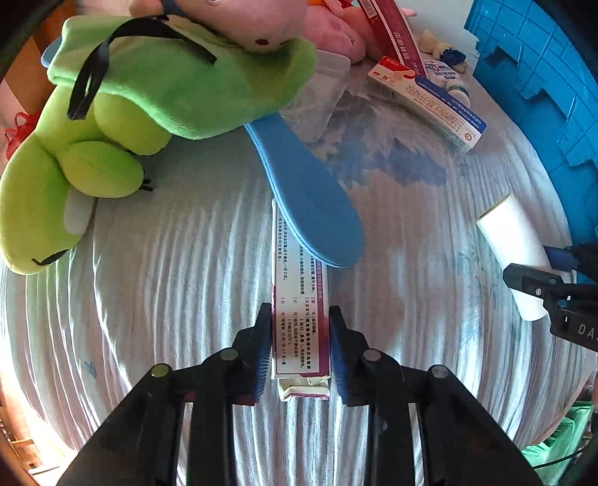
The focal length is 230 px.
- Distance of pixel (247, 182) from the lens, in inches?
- 5.8in or so.
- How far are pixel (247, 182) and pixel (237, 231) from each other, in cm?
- Straight line: 3.6cm.
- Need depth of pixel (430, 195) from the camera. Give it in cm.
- Looks like 15.1cm.
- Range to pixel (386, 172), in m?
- Roughly 0.155m.
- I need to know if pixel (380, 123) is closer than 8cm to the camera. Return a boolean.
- false
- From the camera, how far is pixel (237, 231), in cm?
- Pixel (237, 231) sits about 13.6cm away.
